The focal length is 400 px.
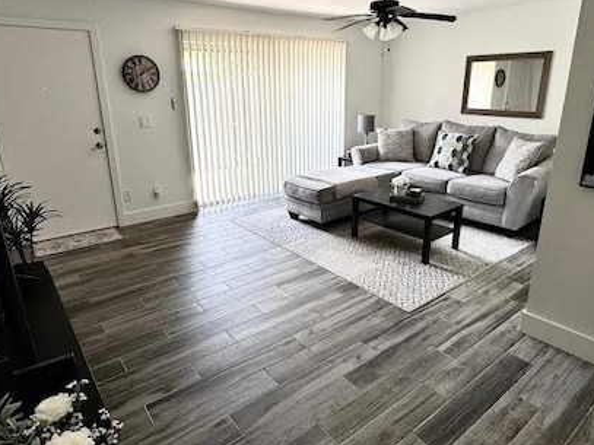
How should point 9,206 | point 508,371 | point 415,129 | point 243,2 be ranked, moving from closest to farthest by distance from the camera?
point 508,371
point 9,206
point 243,2
point 415,129

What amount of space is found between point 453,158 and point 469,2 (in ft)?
5.56

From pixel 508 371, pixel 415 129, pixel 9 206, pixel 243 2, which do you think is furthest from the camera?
pixel 415 129

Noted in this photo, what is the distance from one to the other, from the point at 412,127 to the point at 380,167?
2.82ft

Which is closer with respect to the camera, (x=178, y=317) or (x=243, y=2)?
(x=178, y=317)

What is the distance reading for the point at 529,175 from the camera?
3597 millimetres

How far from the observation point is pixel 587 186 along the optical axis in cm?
193

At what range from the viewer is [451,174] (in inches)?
175

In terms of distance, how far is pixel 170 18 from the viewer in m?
4.05

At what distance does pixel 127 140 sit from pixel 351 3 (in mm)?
2801

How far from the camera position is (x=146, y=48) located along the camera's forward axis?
4.01 metres

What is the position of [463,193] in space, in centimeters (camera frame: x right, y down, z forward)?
(171, -31, 401)

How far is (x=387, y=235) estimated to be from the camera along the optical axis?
12.7 feet

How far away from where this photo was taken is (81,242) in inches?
153

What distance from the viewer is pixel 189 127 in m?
4.43

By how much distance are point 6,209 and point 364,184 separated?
3.07 metres

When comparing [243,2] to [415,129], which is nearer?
[243,2]

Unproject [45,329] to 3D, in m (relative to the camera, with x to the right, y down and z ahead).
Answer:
(-1.16, 0.49, 1.90)

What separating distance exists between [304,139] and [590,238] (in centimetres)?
393

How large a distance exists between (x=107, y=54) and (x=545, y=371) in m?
4.33

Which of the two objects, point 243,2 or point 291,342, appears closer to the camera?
point 291,342

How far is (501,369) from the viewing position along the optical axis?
210 centimetres

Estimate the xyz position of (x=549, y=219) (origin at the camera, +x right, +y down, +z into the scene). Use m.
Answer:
(1.38, -0.02, 2.13)
